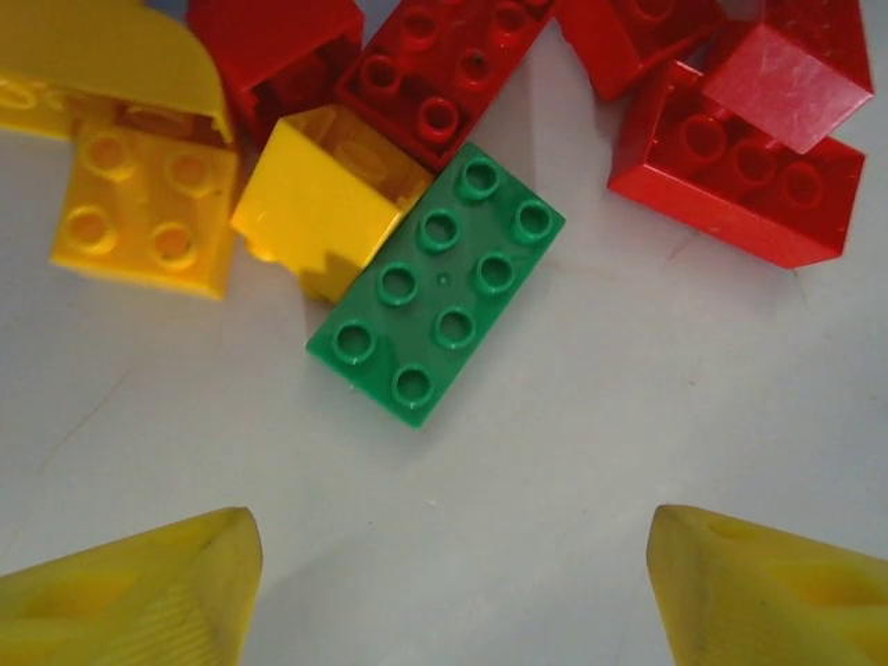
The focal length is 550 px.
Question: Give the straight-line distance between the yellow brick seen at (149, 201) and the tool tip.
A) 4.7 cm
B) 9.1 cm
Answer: B) 9.1 cm

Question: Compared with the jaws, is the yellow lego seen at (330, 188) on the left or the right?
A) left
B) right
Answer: A) left

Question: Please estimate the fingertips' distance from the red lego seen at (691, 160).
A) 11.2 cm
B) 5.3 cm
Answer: A) 11.2 cm

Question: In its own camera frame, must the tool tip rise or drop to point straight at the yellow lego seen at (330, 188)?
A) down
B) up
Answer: B) up

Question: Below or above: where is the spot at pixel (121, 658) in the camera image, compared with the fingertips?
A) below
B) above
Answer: A) below

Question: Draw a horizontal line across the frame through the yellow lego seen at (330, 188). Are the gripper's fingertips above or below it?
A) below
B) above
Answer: A) below

